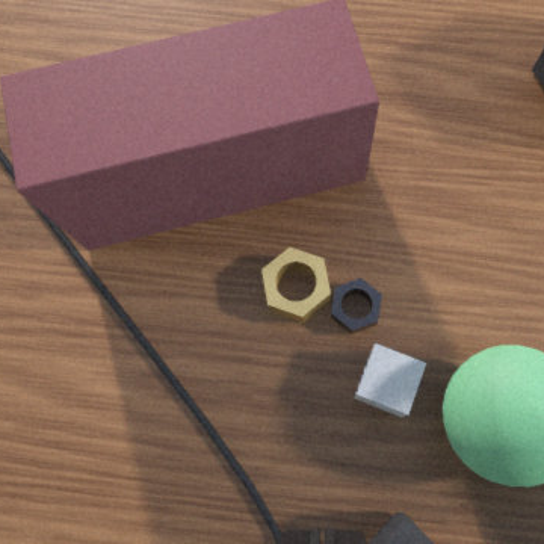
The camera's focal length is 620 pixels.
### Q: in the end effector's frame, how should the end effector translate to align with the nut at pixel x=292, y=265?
1.2 cm left, 2.5 cm up.

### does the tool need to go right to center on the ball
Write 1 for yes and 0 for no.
1

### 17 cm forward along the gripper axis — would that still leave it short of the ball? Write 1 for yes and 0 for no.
0

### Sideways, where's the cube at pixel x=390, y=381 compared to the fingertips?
2.6 cm right.

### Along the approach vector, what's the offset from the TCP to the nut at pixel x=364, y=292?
13.9 cm.

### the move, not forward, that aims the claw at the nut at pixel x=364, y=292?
1.8 cm right, 1.5 cm up.

